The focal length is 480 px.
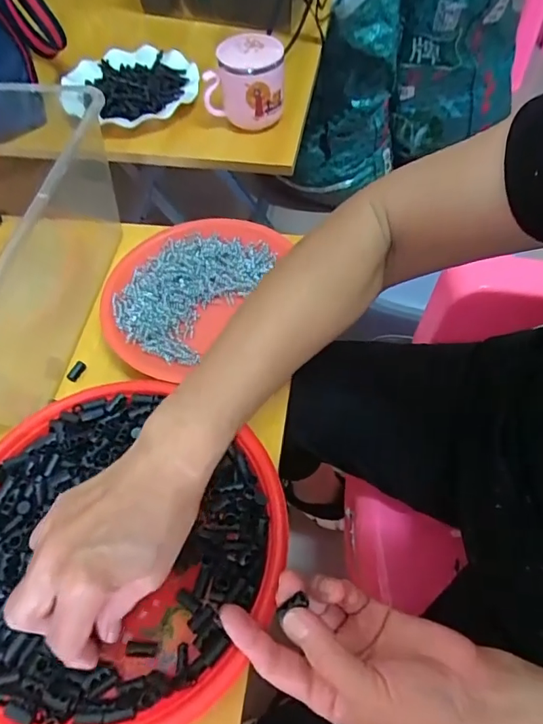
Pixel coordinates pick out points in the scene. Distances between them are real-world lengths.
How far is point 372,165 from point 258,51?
0.701 meters

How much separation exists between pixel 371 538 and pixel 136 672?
30.9cm

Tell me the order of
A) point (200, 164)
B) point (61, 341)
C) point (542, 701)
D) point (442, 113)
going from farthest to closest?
1. point (442, 113)
2. point (200, 164)
3. point (61, 341)
4. point (542, 701)

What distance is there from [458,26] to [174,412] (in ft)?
3.370

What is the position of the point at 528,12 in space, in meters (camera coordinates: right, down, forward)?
(0.714, -0.971, 1.346)

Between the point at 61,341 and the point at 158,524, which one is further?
the point at 61,341

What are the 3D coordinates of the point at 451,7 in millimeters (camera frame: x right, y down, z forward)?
(327, -644, 879)

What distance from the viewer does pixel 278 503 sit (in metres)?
0.348

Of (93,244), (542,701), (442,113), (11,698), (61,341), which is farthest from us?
(442,113)

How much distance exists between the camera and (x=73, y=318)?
46.7 centimetres

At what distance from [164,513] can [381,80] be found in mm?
1023

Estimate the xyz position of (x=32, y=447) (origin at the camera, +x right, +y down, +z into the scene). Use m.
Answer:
(-0.187, 0.067, 0.379)

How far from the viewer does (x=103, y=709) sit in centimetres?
29.3

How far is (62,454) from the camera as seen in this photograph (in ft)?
1.239

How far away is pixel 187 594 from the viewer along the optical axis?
0.331 metres

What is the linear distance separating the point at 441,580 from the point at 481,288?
1.040ft

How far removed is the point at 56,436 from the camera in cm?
38.1

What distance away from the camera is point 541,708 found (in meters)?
0.257

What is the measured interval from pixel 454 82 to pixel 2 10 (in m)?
0.900

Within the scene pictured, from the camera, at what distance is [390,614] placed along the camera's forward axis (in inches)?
12.11

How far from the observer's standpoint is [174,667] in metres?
0.312

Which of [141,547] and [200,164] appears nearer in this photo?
[141,547]

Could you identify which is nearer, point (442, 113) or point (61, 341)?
point (61, 341)
